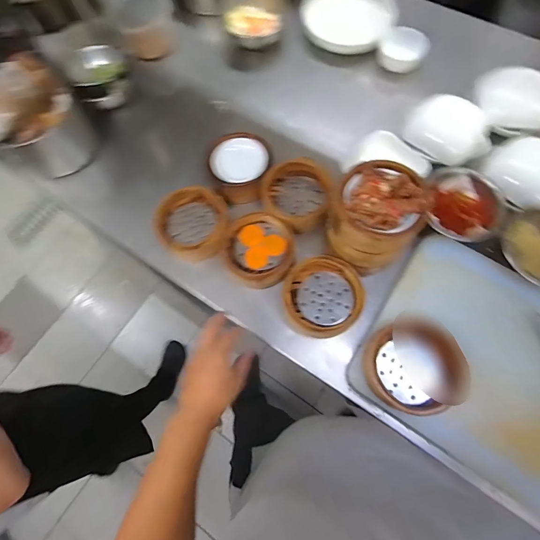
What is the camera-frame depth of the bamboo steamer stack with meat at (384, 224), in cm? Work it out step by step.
Edges: (372, 160), (372, 273)
True size across the line of sight: about 19.6 cm
Size in pixels = 273 - 160 = 113 px
Focal length: about 320 px
Distance from the camera = focal length * true size / size in pixels = 320 * 19.6 / 113 = 55.5 cm
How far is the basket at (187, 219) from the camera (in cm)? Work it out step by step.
Edges: (153, 223), (229, 223)
True size across the line of sight: about 15.7 cm
Size in pixels = 229 - 153 = 76 px
Distance from the camera = focal length * true size / size in pixels = 320 * 15.7 / 76 = 66.1 cm
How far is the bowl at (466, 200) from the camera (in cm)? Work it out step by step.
Edges: (428, 214), (504, 213)
True size across the line of sight: about 14.9 cm
Size in pixels = sqrt((504 - 428)^2 + (214 - 213)^2) = 76 px
Distance from the camera = focal length * true size / size in pixels = 320 * 14.9 / 76 = 62.7 cm
